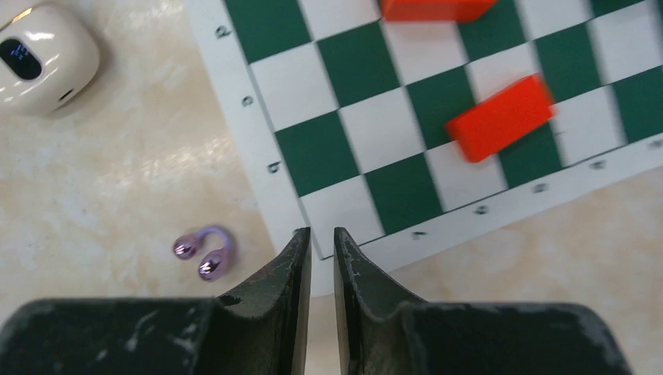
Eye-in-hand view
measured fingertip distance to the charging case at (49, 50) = 15 cm
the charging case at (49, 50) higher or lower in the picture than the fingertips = higher
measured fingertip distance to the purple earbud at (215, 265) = 7 cm
